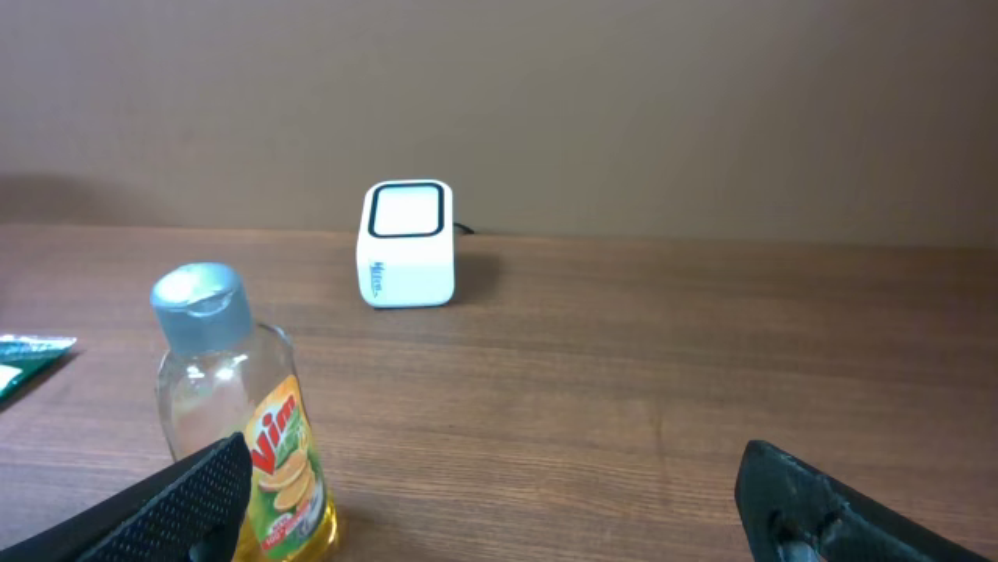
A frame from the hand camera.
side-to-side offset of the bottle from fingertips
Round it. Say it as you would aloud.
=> left by ten centimetres
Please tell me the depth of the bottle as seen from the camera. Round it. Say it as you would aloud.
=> twenty centimetres
